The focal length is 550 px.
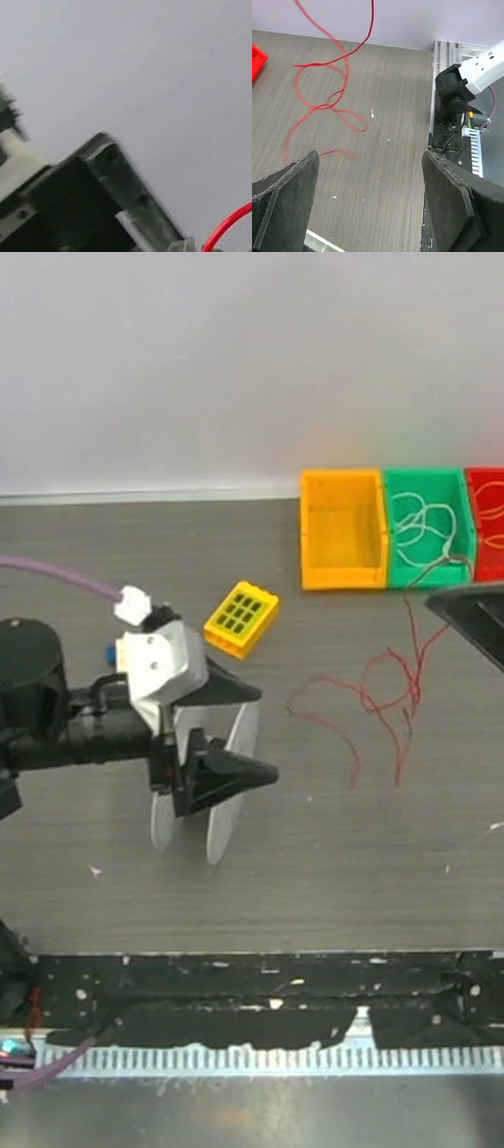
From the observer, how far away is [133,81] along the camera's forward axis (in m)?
0.879

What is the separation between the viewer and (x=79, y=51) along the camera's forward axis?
2.792ft

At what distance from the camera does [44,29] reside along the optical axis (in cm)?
83.4

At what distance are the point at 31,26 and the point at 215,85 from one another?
0.977 ft

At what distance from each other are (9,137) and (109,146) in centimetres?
5.5

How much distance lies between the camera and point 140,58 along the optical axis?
87.2 centimetres

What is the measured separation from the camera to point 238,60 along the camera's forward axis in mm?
908

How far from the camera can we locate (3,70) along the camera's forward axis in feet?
2.740

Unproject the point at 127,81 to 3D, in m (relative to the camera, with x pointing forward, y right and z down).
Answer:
(0.877, 0.006, -0.067)

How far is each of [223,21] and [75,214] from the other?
629 mm

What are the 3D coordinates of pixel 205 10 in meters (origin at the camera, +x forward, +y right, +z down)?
(0.876, 0.126, -0.178)

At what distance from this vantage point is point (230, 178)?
3.143 feet

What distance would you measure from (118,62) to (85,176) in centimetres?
55.7

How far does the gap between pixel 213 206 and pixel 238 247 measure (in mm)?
86

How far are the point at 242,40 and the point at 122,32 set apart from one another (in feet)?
0.648

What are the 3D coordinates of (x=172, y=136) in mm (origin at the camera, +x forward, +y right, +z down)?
(914, 78, 18)

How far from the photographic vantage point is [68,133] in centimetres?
87.8

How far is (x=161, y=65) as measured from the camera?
882 mm
